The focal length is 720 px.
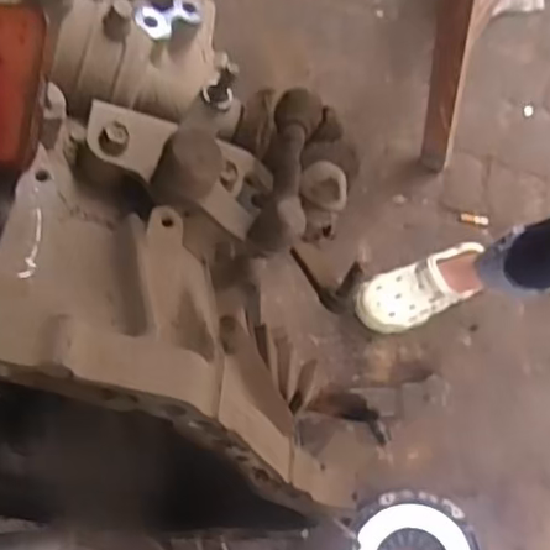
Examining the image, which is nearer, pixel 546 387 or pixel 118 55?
pixel 118 55

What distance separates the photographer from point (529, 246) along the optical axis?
1211 millimetres

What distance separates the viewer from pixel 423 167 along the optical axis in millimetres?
1488

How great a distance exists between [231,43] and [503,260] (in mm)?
728

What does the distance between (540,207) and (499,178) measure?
0.313 ft

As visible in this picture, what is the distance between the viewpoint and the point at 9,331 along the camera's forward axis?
274mm

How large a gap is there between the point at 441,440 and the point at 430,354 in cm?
16.6

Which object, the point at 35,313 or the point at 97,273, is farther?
the point at 97,273

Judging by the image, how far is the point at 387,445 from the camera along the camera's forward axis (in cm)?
134.5

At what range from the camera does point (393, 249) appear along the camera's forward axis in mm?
1467

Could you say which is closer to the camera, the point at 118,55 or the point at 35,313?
the point at 35,313

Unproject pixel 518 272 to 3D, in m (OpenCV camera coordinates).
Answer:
(0.383, 0.004, 1.222)

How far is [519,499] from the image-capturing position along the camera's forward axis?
4.335 ft

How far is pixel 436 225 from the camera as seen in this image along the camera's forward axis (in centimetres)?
147.8

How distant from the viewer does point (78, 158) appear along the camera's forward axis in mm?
416

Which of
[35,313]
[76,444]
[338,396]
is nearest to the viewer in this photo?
[35,313]

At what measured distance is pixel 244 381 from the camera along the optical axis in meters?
0.41

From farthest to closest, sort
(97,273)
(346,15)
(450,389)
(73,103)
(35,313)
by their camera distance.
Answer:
(346,15)
(450,389)
(73,103)
(97,273)
(35,313)

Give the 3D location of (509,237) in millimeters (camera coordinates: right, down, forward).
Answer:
(371, -51, 1240)

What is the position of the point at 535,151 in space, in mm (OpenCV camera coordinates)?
(487, -222, 1506)

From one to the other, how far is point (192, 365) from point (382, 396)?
43.01 inches

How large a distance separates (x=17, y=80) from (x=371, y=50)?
1.30 meters

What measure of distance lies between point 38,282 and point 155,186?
98 mm
